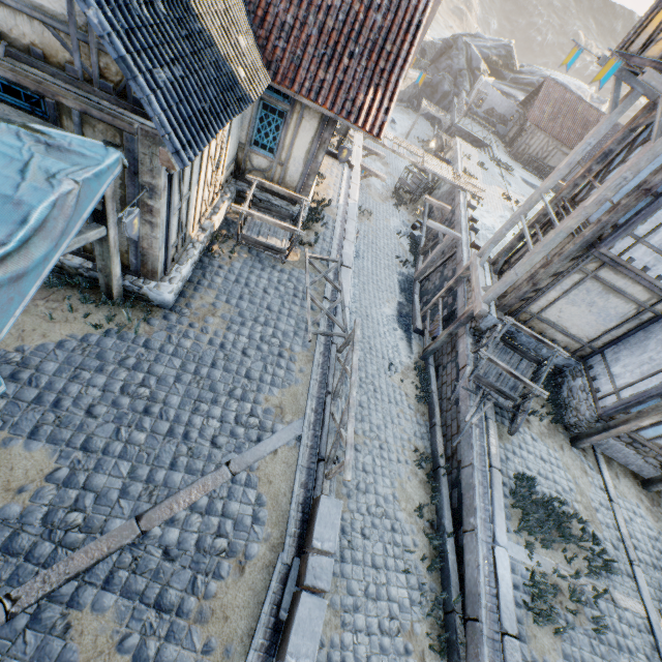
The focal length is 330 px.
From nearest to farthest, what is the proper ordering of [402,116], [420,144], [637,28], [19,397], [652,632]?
[19,397] < [652,632] < [637,28] < [420,144] < [402,116]

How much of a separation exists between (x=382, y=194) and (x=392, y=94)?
48.6 feet

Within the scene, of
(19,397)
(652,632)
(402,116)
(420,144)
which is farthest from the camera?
(402,116)

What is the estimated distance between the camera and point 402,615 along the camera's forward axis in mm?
6285

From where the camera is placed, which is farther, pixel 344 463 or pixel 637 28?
pixel 637 28

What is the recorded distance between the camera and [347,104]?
834 cm

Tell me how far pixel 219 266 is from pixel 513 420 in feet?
29.1

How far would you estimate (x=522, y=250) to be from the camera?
11523mm

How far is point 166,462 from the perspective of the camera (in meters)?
5.33

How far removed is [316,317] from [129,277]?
421 cm

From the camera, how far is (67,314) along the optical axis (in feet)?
20.0

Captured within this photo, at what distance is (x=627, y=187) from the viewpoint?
8.41 meters

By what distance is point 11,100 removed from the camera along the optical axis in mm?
4535

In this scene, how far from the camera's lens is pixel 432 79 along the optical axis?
133 feet

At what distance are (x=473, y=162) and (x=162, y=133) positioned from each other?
26.3 meters

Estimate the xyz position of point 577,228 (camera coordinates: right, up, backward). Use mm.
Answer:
(6702, 2796, -8992)

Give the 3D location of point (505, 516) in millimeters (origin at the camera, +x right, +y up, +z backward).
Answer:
(3842, -4093, -7297)

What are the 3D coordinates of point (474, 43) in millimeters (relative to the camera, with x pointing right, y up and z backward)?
(18638, 37343, -43062)

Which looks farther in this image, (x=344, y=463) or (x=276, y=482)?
(x=276, y=482)

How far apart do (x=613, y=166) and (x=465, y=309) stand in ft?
18.0

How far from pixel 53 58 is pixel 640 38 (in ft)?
37.8

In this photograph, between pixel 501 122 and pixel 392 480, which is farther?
pixel 501 122

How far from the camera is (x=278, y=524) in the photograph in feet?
17.9
